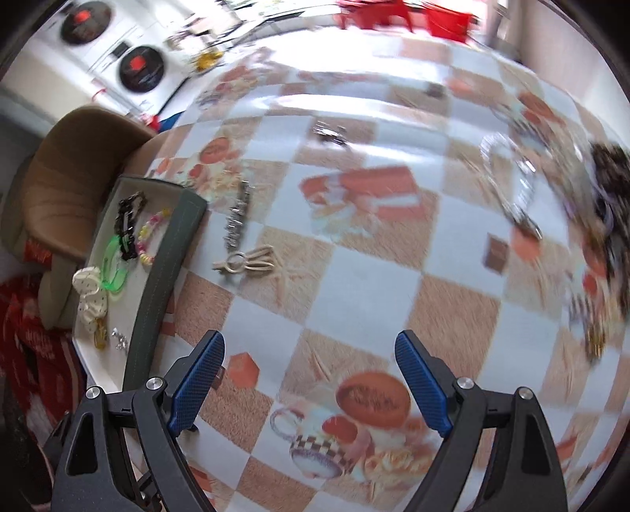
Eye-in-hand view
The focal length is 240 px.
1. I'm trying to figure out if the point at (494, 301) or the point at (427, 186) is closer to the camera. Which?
point at (494, 301)
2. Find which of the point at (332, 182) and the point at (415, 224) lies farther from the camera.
point at (332, 182)
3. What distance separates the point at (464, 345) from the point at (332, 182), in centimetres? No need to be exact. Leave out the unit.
16
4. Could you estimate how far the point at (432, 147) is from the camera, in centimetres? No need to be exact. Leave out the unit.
17
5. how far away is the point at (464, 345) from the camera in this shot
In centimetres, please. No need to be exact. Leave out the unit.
13
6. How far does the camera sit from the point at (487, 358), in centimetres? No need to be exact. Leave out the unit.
12
